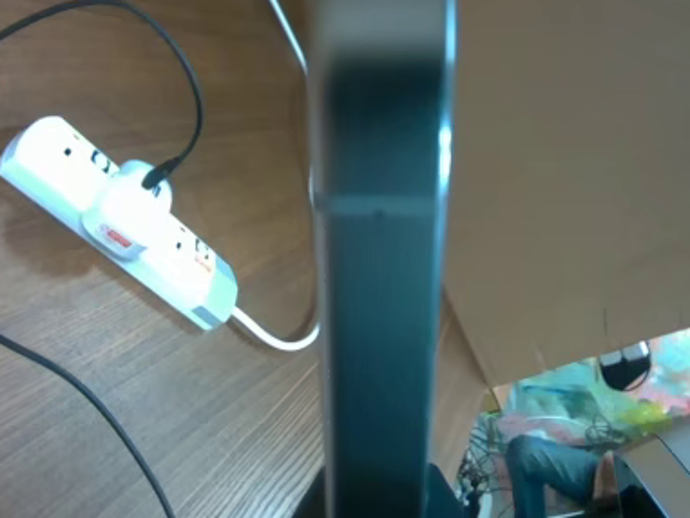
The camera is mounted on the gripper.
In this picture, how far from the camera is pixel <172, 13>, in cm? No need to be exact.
65 cm.
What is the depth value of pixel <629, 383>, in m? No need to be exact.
1.35 m.
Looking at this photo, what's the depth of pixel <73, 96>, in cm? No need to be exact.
50 cm.
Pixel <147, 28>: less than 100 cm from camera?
Yes.
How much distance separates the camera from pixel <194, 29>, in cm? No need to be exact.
67 cm.
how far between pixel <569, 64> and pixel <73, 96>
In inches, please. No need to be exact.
25 in.
